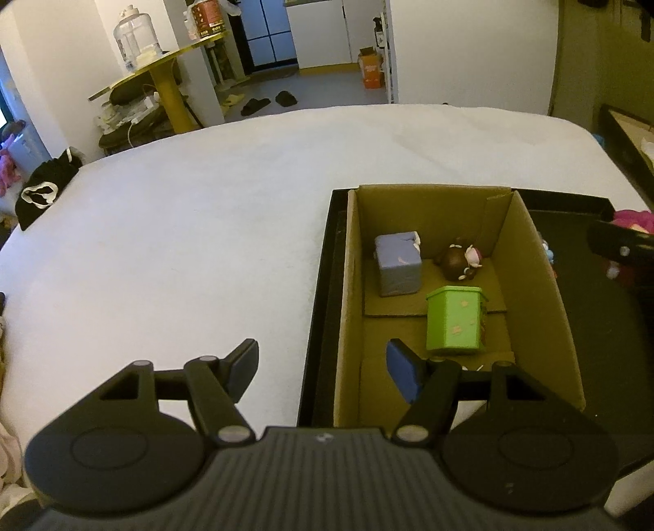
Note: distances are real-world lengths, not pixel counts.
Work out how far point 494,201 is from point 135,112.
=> Approximately 1658 millimetres
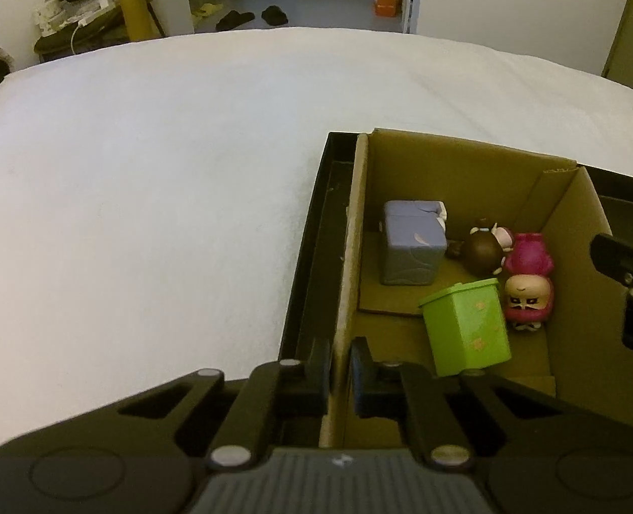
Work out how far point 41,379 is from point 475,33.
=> Approximately 1727 millimetres
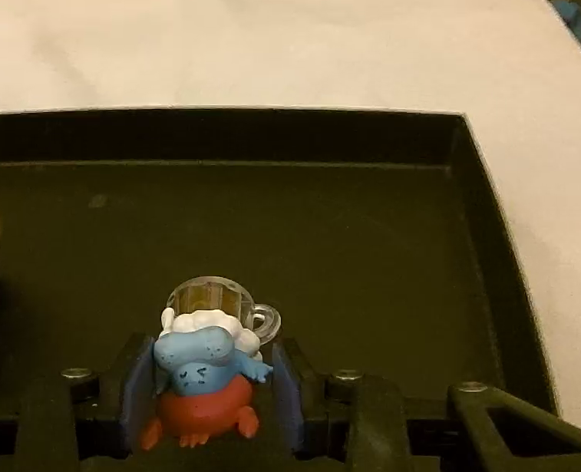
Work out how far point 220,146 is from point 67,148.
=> Approximately 87 millimetres
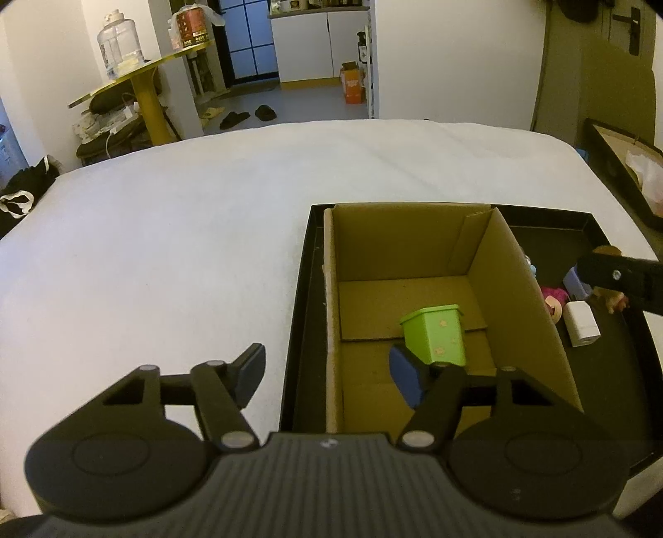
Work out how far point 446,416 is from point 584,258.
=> Approximately 327 millimetres
